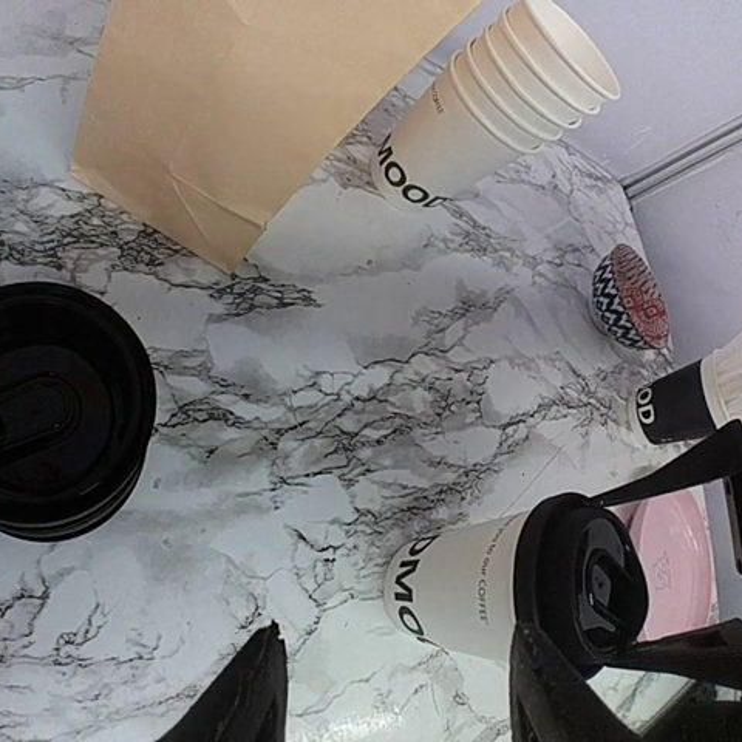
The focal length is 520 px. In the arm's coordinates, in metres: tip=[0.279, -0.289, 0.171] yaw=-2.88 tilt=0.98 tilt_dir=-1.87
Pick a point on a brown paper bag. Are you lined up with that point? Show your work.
Brown paper bag: at (220, 99)
Going straight down, the gripper lands at: (182, 594)
Offset right in the picture: about -0.039 m, after correcting for the viewing angle (in raw pixels, the point is right of the landing spot)
Offset up in the picture: about 0.181 m
Picture right, in the arm's axes = (cos(yaw), sin(yaw)) = (cos(-2.88), sin(-2.88)) = (-0.966, -0.259)
Picture up, in the arm's axes = (-sin(yaw), cos(yaw)) = (0.259, -0.966)
Move = offset right * picture right + offset up * picture up = -0.039 * (-0.966, -0.259) + 0.181 * (0.259, -0.966) = (0.085, -0.165) m
Target = tip + move = (0.279, -0.289) + (0.085, -0.165) = (0.364, -0.454) m
Distance to move = sqrt(0.085^2 + (-0.165)^2) = 0.186 m
Lined up (within 0.02 m)? 0.186 >= 0.02, so no
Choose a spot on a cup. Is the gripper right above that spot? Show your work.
Cup: at (557, 568)
Going straight down, the gripper lands at: (182, 594)
Offset right in the picture: about 0.113 m
Offset up in the picture: about 0.013 m
Picture right, in the arm's axes = (cos(yaw), sin(yaw)) = (cos(-2.88), sin(-2.88)) = (-0.966, -0.259)
Picture up, in the arm's axes = (-sin(yaw), cos(yaw)) = (0.259, -0.966)
Move = offset right * picture right + offset up * picture up = 0.113 * (-0.966, -0.259) + 0.013 * (0.259, -0.966) = (-0.106, -0.042) m
Target = tip + move = (0.279, -0.289) + (-0.106, -0.042) = (0.173, -0.331) m
Distance to move = sqrt((-0.106)^2 + (-0.042)^2) = 0.114 m
Lined up (within 0.02 m)? 0.114 >= 0.02, so no
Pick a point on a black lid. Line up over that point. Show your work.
Black lid: at (34, 398)
Going straight down, the gripper lands at: (182, 594)
Offset right in the picture: about -0.076 m
Offset up in the picture: about 0.070 m
Picture right, in the arm's axes = (cos(yaw), sin(yaw)) = (cos(-2.88), sin(-2.88)) = (-0.966, -0.259)
Picture up, in the arm's axes = (-sin(yaw), cos(yaw)) = (0.259, -0.966)
Move = offset right * picture right + offset up * picture up = -0.076 * (-0.966, -0.259) + 0.070 * (0.259, -0.966) = (0.092, -0.048) m
Target = tip + move = (0.279, -0.289) + (0.092, -0.048) = (0.371, -0.337) m
Distance to move = sqrt(0.092^2 + (-0.048)^2) = 0.104 m
Lined up before moving (within 0.02 m)? 0.104 >= 0.02, so no
